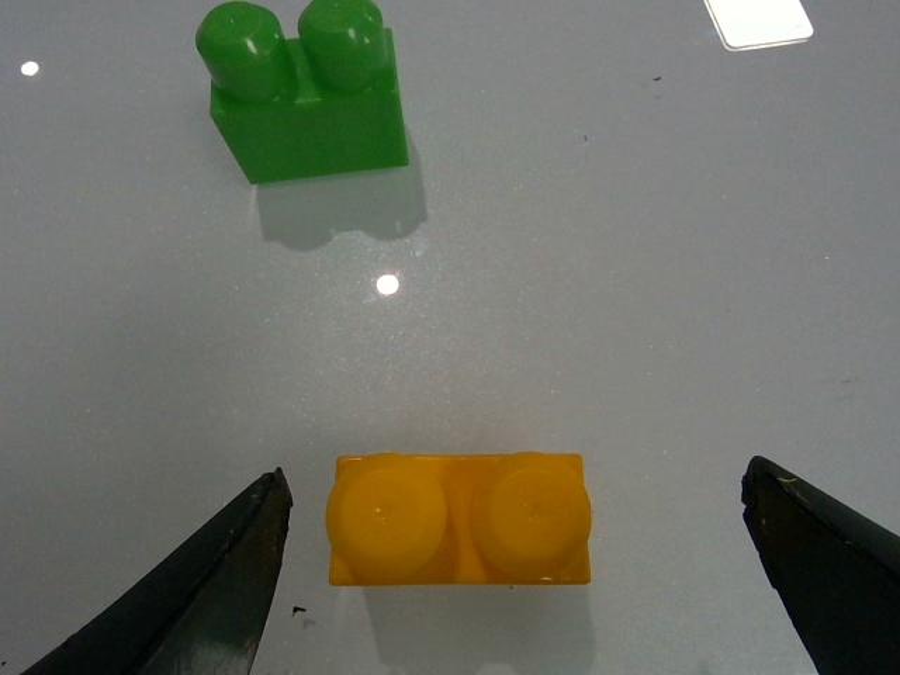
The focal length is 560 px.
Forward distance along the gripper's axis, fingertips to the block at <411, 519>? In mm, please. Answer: About 6 mm
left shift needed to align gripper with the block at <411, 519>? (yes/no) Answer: Yes
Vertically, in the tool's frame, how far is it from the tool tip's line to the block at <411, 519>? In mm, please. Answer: Down 20 mm
